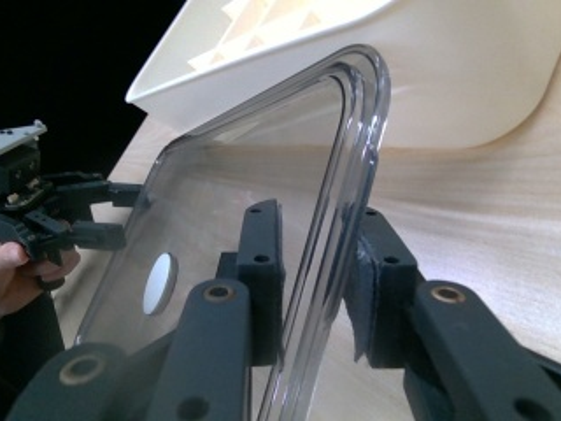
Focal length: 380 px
I'm trying to tell which is farther from the camera, the spot at <363, 190> or the spot at <281, 48>.
=> spot at <281, 48>
Does the spot at <92, 141> or the spot at <414, 288> sit farther from the camera?
=> spot at <92, 141>
What's the depth of the spot at <498, 95> in this frame in metres?
=> 0.13
what depth is the spot at <463, 92> at
In metres, please.
=> 0.13
